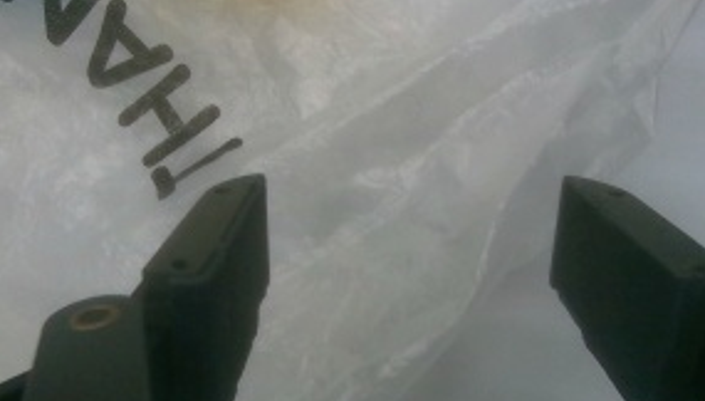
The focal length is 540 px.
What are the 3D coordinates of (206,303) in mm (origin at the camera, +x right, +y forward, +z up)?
(-19, 70, -13)

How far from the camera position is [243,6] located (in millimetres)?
189

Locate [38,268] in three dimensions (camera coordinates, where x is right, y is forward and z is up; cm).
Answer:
(-9.6, 16.6, -2.1)

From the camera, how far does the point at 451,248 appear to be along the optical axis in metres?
0.157

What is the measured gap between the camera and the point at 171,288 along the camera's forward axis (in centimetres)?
6.9

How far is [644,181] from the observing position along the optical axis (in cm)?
16.3

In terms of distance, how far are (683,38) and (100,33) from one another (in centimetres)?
20.5

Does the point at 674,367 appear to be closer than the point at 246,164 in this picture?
Yes

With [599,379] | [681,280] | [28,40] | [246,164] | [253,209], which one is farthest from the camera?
[28,40]

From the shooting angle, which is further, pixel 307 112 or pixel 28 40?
pixel 28 40

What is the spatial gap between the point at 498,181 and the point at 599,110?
1.69 inches

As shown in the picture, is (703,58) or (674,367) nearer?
(674,367)

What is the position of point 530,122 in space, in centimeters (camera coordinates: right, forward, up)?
(5.5, 16.4, 2.4)

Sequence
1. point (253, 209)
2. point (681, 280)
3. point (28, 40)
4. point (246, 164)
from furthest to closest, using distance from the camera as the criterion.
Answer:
point (28, 40) > point (246, 164) > point (253, 209) > point (681, 280)

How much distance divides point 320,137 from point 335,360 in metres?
0.066

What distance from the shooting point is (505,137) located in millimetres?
164

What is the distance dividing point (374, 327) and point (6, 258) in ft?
0.379

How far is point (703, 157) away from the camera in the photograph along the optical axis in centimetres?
16.5

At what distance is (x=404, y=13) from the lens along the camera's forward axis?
183 mm

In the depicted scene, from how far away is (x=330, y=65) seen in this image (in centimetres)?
17.9

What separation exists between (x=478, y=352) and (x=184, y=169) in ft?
0.345

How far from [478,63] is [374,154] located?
4.6cm

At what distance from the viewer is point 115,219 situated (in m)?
0.169
